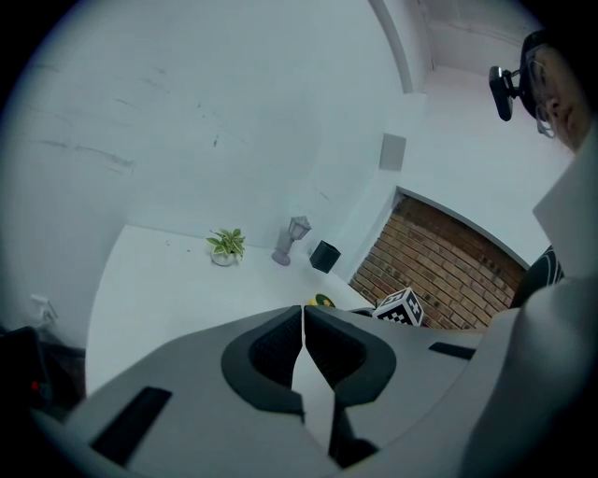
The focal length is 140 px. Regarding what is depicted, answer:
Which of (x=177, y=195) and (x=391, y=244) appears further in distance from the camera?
(x=391, y=244)

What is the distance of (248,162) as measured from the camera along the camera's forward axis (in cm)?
34.6

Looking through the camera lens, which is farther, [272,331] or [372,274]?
[372,274]

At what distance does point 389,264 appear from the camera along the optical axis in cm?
86.3

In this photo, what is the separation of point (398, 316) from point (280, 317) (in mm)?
237

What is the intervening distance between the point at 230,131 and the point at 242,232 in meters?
0.299

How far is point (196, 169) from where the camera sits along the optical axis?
0.272 meters

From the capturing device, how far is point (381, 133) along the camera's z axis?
0.662 metres

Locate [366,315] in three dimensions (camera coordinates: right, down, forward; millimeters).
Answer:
(161, 191, 296)

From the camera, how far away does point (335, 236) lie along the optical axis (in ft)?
2.864

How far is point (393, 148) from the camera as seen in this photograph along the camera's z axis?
67.5 cm

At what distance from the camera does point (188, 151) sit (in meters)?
0.239

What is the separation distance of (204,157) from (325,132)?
0.413 metres

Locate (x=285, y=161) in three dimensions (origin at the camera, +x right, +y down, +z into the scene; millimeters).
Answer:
(-45, -239, 416)

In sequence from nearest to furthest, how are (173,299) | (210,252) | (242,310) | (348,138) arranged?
(173,299), (242,310), (210,252), (348,138)

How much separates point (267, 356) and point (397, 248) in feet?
3.418

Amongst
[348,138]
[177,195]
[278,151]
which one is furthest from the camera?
[348,138]

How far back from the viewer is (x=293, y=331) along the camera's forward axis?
8.6 cm

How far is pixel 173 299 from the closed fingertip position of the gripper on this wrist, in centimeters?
22.9

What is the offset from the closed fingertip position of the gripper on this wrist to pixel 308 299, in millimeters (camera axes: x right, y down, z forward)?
(18, 131, 280)

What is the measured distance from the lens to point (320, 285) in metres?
0.513

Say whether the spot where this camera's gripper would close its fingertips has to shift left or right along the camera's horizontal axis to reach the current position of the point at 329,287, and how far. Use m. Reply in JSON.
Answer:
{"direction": "right", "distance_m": 0.109}

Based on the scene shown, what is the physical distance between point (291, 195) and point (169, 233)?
0.398 metres

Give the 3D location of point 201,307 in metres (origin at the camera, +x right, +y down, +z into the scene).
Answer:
(-0.167, 0.122, 0.196)

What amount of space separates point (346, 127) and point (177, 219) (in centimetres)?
68.3

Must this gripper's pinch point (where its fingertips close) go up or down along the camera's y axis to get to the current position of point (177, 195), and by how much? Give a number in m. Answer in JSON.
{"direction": "up", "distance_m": 0.150}

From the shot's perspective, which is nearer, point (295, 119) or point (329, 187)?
point (295, 119)
